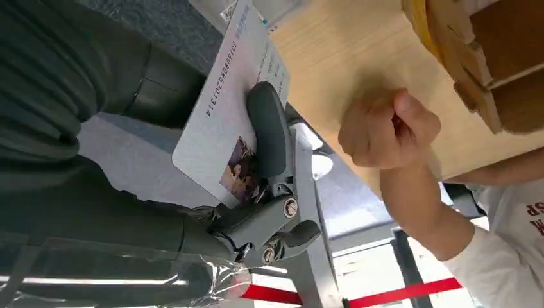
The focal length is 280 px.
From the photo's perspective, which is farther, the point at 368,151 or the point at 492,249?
the point at 492,249

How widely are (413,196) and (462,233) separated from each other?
0.162m

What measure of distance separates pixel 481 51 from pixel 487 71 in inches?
0.48

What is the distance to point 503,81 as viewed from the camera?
140 millimetres

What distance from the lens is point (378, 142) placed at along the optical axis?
10.97 inches

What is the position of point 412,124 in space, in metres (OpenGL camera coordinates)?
(0.139, 0.031, -0.275)

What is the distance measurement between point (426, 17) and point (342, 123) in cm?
17.0

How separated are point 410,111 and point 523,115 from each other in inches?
4.61

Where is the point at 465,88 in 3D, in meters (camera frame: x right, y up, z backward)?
(0.121, 0.042, -0.173)

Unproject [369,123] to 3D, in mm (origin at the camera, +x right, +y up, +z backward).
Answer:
(98, 33, -281)

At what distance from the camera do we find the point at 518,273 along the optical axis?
48.4 centimetres

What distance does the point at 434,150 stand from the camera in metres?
0.437

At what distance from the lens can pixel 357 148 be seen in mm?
302

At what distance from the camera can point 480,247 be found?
1.620 feet

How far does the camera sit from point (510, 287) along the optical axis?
1.587ft

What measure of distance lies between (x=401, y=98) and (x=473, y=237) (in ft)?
1.276

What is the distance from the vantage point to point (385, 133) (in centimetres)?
27.3

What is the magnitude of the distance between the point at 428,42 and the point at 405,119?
95mm

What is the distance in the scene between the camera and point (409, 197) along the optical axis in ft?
1.348
